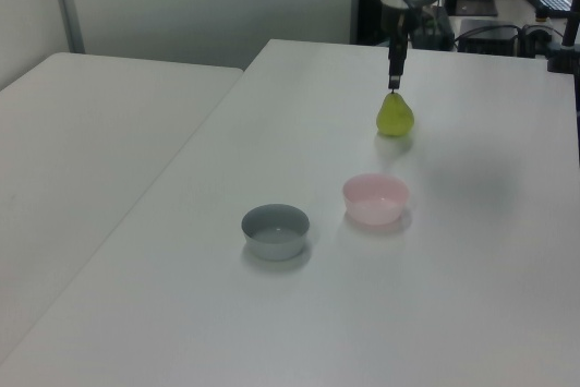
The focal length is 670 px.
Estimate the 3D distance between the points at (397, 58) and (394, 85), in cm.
6.6
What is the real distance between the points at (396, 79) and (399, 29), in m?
0.097
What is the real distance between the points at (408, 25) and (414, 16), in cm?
1.9
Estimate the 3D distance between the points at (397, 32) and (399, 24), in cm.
1.6
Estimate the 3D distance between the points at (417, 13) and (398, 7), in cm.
4.6
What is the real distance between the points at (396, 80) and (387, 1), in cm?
15.7
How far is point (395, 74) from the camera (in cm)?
128.8
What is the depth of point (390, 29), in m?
1.270
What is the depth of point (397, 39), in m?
1.276
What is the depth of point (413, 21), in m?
1.255
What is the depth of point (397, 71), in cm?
128.8
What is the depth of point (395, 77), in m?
1.312
